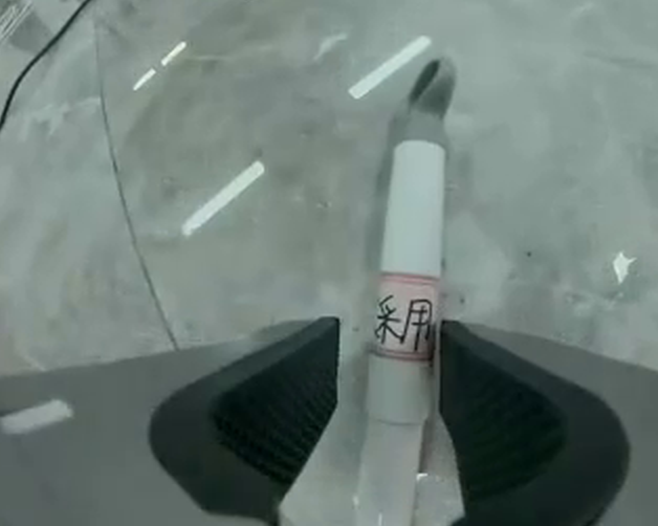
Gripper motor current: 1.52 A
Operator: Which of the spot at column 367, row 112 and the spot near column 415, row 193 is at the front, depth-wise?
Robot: The spot near column 415, row 193
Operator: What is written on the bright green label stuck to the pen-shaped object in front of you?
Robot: The label isn't green but pale pink with red borders, and it has the handwritten characters 采用.
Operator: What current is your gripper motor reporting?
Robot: My gripper motor is reporting a current of 1.52 A.
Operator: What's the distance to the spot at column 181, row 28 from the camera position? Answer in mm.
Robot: Approximately 216 mm
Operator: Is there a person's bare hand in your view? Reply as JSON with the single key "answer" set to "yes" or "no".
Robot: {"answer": "no"}
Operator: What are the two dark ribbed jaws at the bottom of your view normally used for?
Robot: They are normally used for gripping and holding objects.
